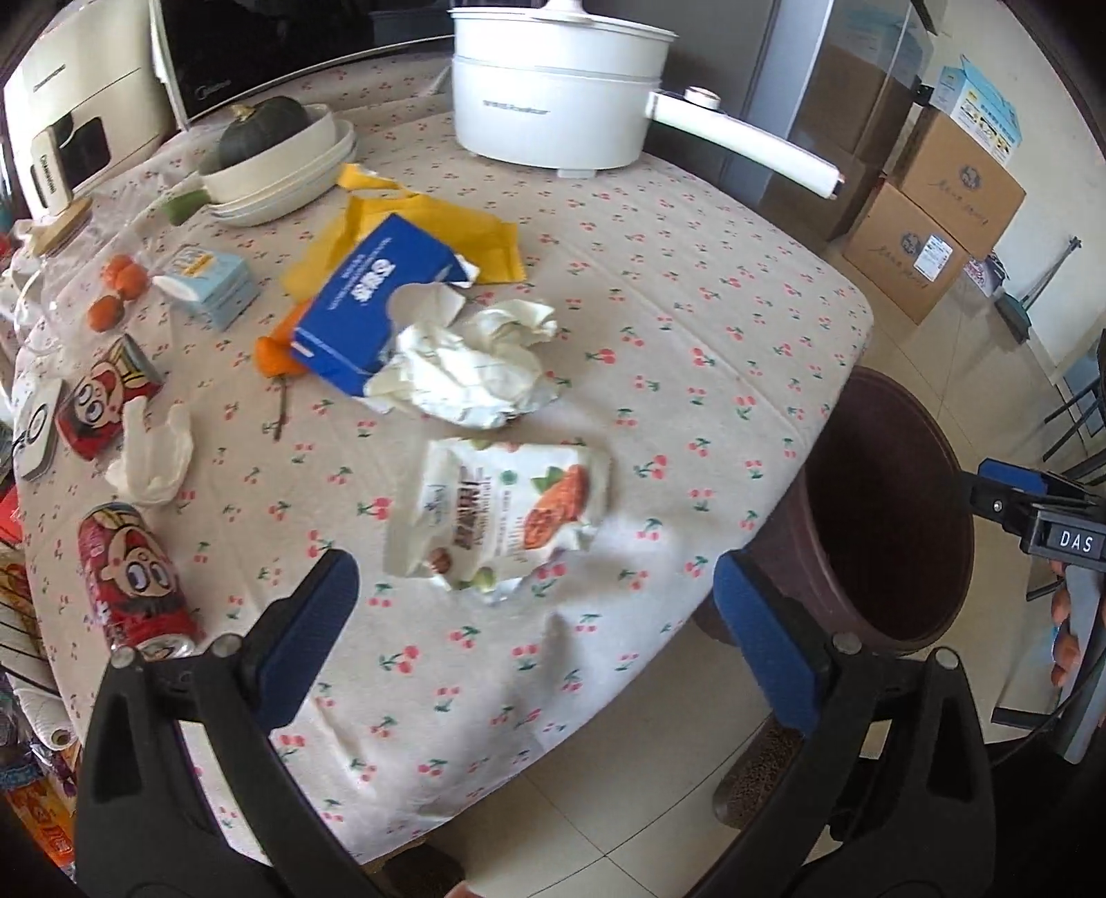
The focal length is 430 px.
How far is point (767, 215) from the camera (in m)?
0.501
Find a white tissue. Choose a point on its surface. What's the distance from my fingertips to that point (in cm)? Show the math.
Where the fingertips would meet: pixel (534, 545), depth: about 13.1 cm
White tissue: pixel (474, 372), depth: about 18.5 cm
Forward = object depth - fingertip depth = 18.5 - 13.1 = 5.4 cm
Right of the fingertips: about -2.6 cm
Down from the fingertips: about -6.2 cm
Straight-line distance = sqrt(forward^2 + right^2 + down^2) = sqrt(5.4^2 + (-2.6)^2 + (-6.2)^2) = 8.6 cm
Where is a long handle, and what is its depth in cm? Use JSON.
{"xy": [719, 129], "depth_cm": 30.6}
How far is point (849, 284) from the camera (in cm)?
33.4
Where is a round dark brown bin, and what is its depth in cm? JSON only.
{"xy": [869, 537], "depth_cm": 38.1}
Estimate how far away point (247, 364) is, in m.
0.236
